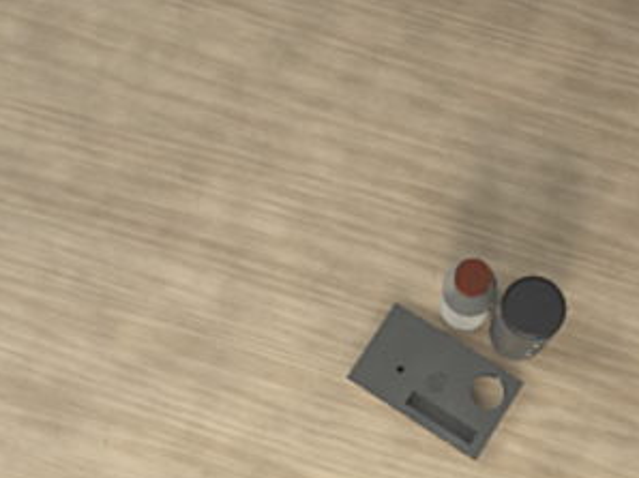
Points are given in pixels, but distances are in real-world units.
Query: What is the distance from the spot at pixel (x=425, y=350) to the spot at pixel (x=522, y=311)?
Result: 5.5 inches
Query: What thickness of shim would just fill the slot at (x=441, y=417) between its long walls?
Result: 0.5 inches
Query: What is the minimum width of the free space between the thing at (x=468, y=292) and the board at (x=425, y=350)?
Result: 0.4 inches
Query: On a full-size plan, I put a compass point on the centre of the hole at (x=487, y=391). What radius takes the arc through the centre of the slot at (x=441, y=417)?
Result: 1.9 inches
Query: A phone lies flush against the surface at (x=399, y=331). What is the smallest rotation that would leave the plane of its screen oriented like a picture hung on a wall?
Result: 90 deg
